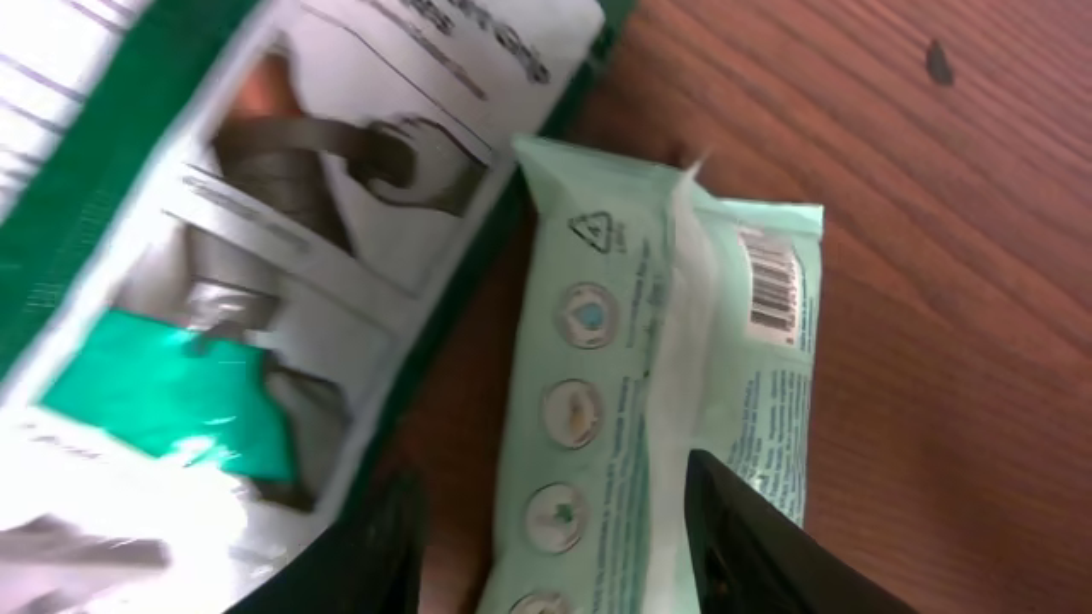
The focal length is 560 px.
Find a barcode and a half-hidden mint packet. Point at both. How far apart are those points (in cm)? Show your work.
Barcode: at (775, 307), depth: about 12.4 cm
Half-hidden mint packet: at (666, 347), depth: about 10.7 cm
Offset in the image plane: about 2.9 cm
Depth offset = 12.4 - 10.7 = 1.7 cm
Total distance = sqrt(offset in the image plane^2 + depth offset^2) = sqrt(2.9^2 + 1.7^2) = 3.4 cm
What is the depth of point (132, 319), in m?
0.095
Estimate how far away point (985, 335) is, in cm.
17.5
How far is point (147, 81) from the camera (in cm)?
10.1
